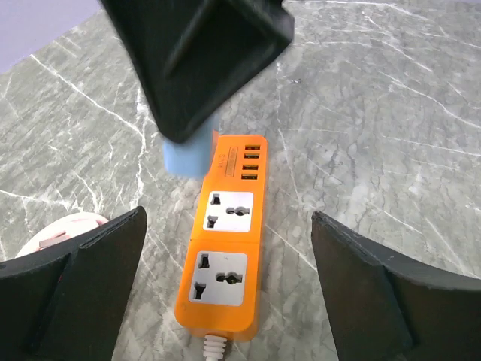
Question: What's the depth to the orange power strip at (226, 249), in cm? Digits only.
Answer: 19.8

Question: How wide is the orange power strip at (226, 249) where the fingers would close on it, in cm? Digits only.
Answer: 4.9

